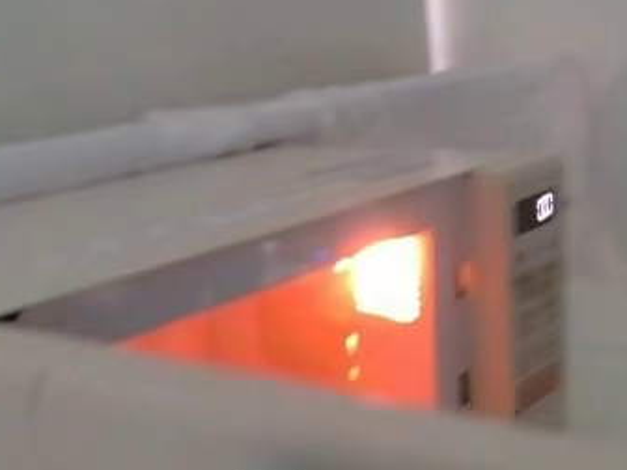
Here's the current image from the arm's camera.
Give me the depth of the spot at pixel <439, 2>. No need to be exact. Don't use digits.
one hundred twenty-two centimetres
Give me the depth of the spot at pixel <15, 334>. No need to be exact. Don't use digits.
twenty-six centimetres
Give me the depth of the spot at pixel <66, 454>. No need to be exact. Don't use digits.
twenty-four centimetres
Give me the depth of the spot at pixel <452, 144>. No need to be exact. Don't use digits.
ninety-five centimetres
Give me the depth of the spot at pixel <116, 273>. No need to be exact. Don't use digits.
thirty-two centimetres
